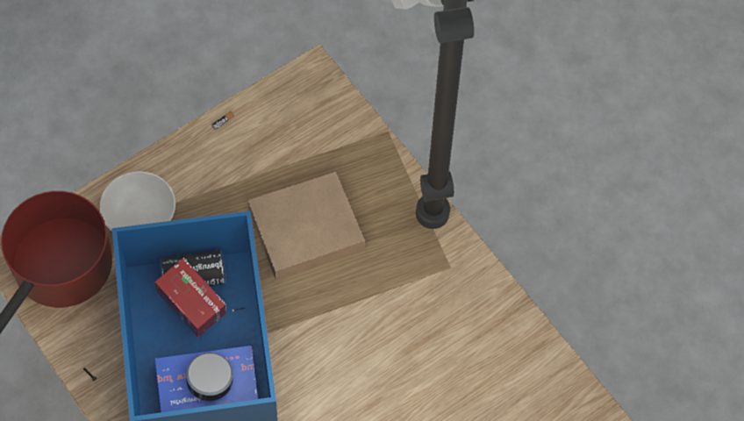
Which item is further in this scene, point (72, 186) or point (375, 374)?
point (72, 186)

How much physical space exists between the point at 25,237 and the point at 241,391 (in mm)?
560

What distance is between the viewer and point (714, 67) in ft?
13.114

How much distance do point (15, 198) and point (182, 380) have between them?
3.680 ft

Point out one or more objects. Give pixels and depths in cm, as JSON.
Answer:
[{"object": "bowl", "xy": [137, 200], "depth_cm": 307.1}]

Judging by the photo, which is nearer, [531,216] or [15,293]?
[15,293]

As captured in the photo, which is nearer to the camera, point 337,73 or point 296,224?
point 296,224

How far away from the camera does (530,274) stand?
12.212 ft

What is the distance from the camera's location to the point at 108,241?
2.941 m

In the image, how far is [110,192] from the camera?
120.17 inches

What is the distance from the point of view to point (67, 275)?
2.996 meters

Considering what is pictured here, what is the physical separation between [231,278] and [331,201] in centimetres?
25.0

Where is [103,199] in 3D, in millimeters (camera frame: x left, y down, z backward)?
(532, -22, -3039)

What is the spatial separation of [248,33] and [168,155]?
0.941m

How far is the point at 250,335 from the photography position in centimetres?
295.5

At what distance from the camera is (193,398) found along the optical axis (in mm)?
2826

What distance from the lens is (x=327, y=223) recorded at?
118.80 inches

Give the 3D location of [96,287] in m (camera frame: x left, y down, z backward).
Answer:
(0.533, 0.149, -2.967)
